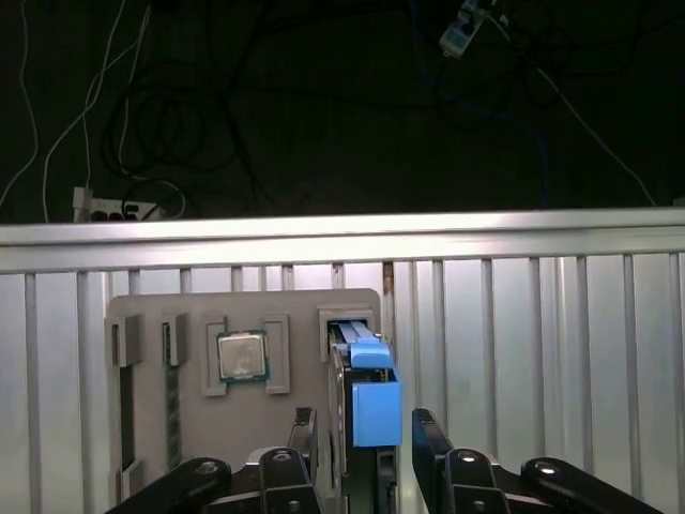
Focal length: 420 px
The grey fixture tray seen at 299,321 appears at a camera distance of 32 cm.
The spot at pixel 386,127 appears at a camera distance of 117 cm.
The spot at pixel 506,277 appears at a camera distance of 34 cm.
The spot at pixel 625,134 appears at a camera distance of 121 cm.
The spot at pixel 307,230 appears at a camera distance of 33 cm.
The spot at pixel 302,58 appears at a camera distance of 116 cm.
